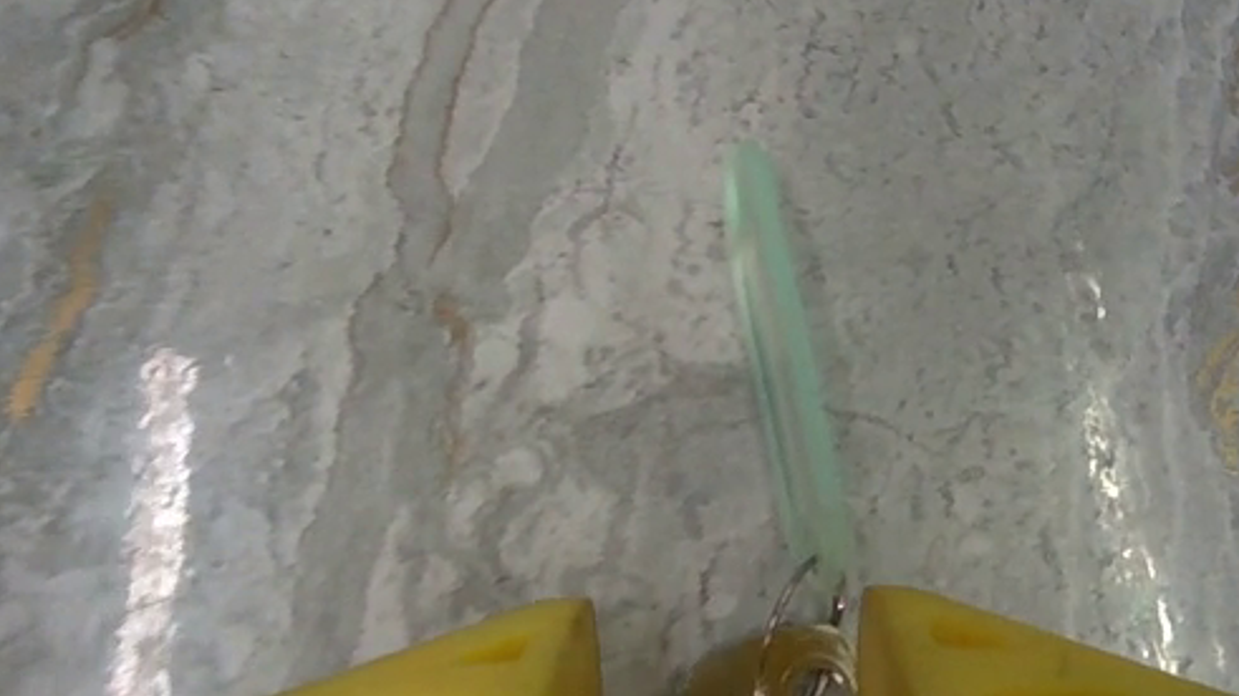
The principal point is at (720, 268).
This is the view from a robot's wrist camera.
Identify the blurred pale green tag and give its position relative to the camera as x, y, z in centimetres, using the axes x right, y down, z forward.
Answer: (0.7, 1.2, 11.6)
